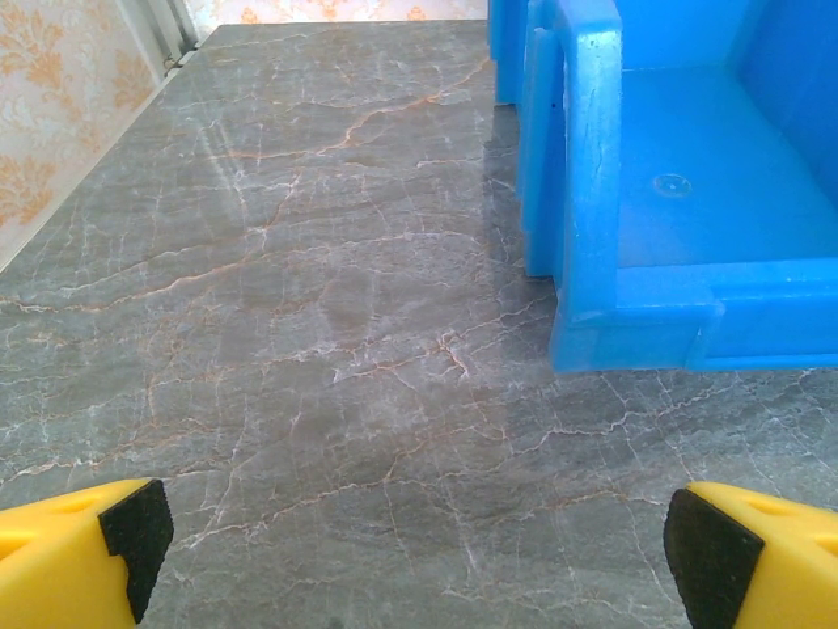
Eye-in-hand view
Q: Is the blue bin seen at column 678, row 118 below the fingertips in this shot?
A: No.
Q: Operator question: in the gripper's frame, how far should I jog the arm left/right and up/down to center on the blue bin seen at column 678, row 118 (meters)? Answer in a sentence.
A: The in-plane displacement from the gripper axis to the blue bin seen at column 678, row 118 amounts to 0.139 m right and 0.048 m up.
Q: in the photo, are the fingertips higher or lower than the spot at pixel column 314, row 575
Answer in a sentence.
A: In the photo, the fingertips appear higher than the spot at pixel column 314, row 575.
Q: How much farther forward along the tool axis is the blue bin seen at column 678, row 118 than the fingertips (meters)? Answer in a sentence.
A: Ignoring sideways offset, the blue bin seen at column 678, row 118 is ahead of the fingertips along the gripper's axis by 0.228 m.
